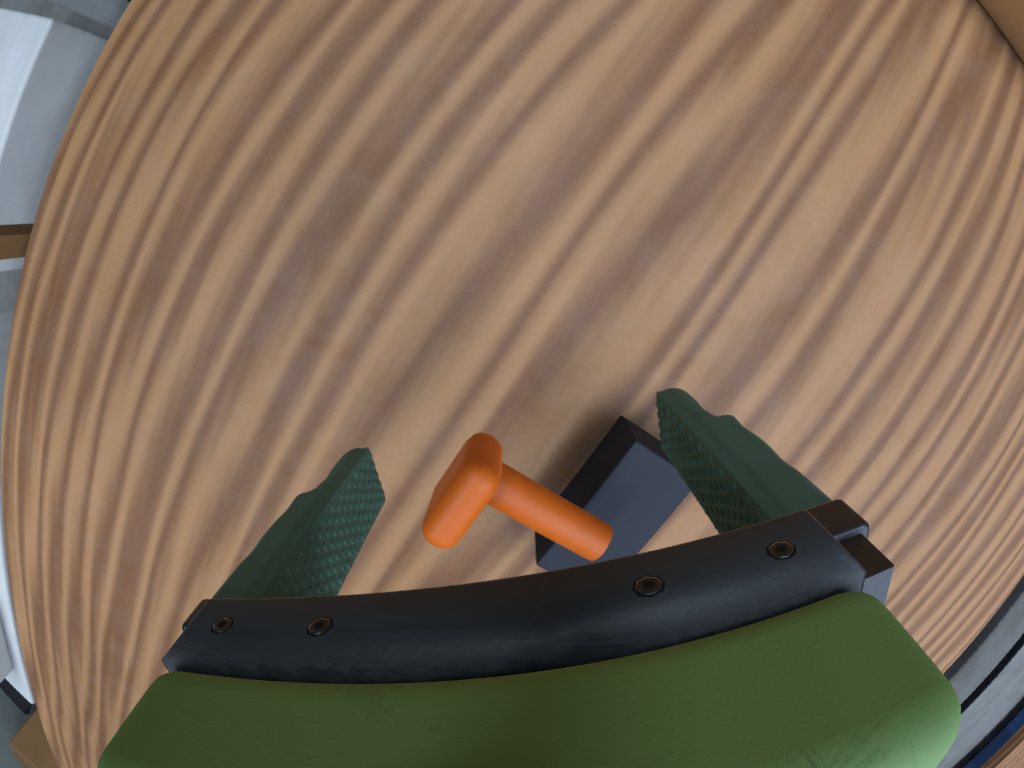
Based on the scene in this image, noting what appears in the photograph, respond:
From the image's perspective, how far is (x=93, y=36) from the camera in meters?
0.710

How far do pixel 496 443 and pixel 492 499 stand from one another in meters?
0.036

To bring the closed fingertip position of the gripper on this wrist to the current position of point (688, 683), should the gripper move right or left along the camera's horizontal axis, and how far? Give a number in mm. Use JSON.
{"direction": "right", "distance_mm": 18}

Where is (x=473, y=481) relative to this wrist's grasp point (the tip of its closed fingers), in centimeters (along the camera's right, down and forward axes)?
(-1.9, 2.1, 4.1)

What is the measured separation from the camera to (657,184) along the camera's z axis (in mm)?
326

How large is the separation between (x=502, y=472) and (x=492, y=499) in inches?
0.65

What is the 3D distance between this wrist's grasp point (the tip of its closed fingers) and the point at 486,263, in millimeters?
196

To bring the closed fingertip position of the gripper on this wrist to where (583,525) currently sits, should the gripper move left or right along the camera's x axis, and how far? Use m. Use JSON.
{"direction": "right", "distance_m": 0.041}

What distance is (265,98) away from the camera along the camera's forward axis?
309mm

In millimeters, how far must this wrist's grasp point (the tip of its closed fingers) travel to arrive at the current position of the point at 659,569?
120

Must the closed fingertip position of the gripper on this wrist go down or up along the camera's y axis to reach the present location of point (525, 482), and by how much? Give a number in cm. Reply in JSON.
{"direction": "down", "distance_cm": 3.2}

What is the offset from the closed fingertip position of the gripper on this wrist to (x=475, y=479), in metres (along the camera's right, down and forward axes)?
(-0.018, 0.020, 0.041)

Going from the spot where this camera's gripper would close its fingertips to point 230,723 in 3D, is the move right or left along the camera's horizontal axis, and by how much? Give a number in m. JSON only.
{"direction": "left", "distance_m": 0.038}

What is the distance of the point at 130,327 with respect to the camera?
1.177 feet

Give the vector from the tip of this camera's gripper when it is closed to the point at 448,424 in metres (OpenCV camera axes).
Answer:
(-0.050, 0.006, 0.192)

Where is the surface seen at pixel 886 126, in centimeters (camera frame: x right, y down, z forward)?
(32.9, -22.6, 30.0)

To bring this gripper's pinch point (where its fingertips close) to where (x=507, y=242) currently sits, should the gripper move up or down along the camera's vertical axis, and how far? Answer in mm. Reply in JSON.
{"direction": "up", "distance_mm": 126}

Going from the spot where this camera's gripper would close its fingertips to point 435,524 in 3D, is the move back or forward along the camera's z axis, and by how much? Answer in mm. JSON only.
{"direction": "forward", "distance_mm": 48}

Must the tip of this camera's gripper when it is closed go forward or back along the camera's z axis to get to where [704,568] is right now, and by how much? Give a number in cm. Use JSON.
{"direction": "back", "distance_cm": 12.1}

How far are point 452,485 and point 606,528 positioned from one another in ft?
0.363
